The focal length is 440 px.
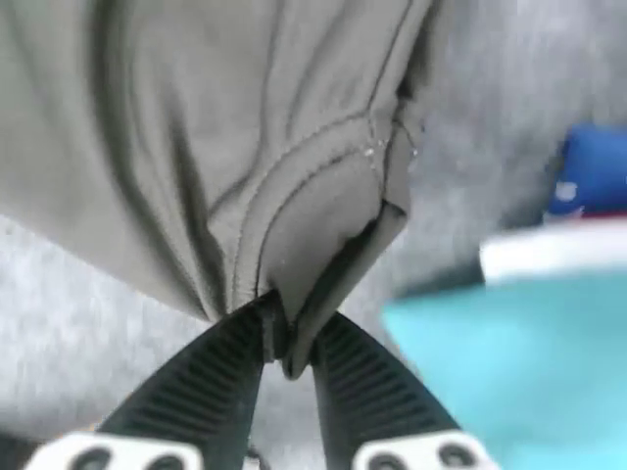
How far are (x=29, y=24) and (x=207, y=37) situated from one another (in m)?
0.058

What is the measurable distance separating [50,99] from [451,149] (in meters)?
0.143

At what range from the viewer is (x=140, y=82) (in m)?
0.151

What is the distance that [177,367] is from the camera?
0.095 metres

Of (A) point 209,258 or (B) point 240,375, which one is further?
(A) point 209,258

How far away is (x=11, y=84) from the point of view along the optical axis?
0.498ft

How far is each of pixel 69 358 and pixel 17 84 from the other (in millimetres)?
130

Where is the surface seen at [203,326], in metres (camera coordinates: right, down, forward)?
(-0.055, 0.042, 0.204)

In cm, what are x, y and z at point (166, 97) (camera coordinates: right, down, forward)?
(-5.3, -4.7, 15.1)

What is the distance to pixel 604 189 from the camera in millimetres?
150

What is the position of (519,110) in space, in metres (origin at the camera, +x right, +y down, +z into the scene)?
(0.070, -0.045, 0.158)

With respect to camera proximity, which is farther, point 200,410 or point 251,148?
point 251,148

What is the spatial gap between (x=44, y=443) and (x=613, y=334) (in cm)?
27.9

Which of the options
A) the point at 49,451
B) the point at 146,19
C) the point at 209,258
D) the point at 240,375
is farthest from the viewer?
the point at 209,258

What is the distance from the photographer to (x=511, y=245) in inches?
5.98

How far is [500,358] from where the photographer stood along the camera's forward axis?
0.157 meters

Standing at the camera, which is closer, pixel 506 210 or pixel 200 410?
pixel 200 410

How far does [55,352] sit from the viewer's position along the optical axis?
0.214 metres

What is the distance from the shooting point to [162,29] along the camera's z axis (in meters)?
0.144

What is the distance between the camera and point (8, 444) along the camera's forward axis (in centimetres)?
24.0

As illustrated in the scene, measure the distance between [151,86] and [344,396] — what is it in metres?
0.120

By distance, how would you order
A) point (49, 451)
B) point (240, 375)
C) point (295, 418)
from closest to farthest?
point (49, 451)
point (240, 375)
point (295, 418)
